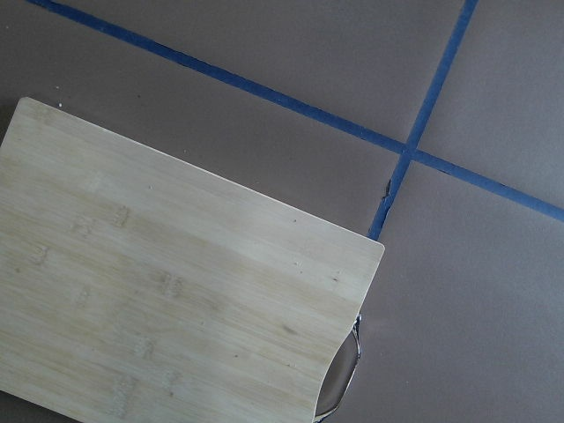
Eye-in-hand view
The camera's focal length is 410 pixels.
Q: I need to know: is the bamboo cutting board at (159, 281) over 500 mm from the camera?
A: No.
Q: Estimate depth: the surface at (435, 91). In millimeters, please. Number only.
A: 369
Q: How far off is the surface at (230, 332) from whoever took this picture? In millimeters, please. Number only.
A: 355
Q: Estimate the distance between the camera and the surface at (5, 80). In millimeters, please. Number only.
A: 356
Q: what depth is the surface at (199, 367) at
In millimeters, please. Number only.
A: 356
